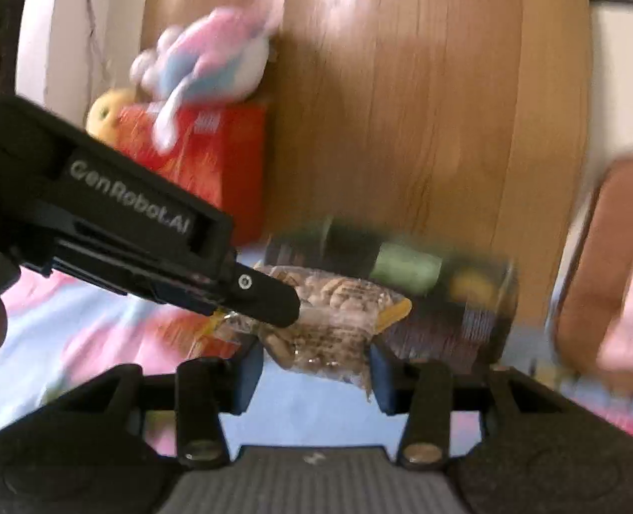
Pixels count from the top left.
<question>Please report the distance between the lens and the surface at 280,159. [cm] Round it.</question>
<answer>Approx. 51 centimeters.</answer>
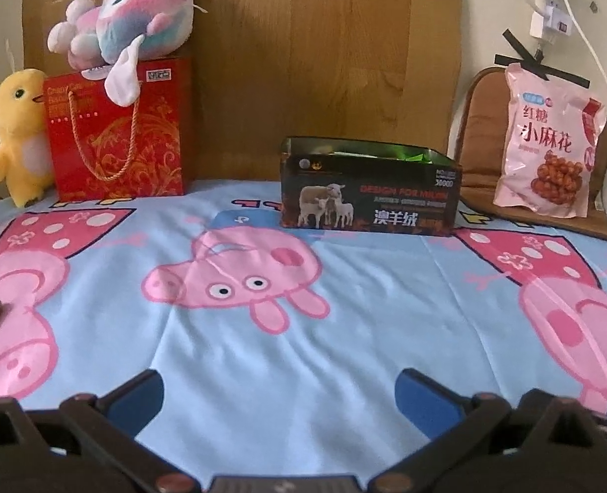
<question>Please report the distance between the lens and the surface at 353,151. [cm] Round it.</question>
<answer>Approx. 48 centimeters.</answer>
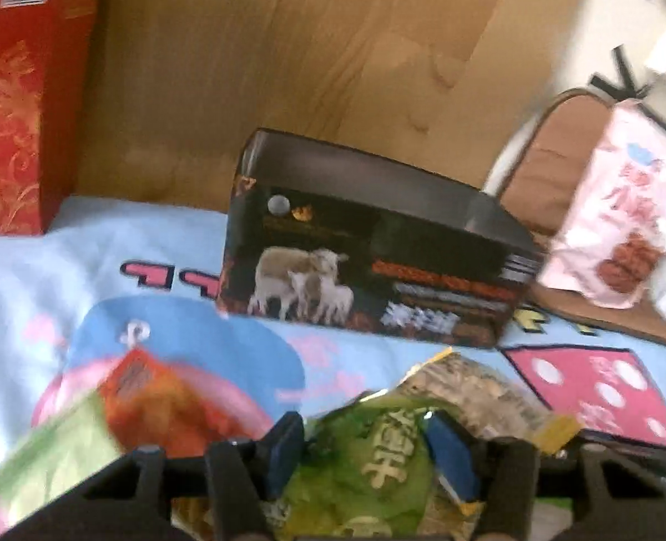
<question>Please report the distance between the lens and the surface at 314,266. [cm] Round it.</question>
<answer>Approx. 22 centimeters.</answer>
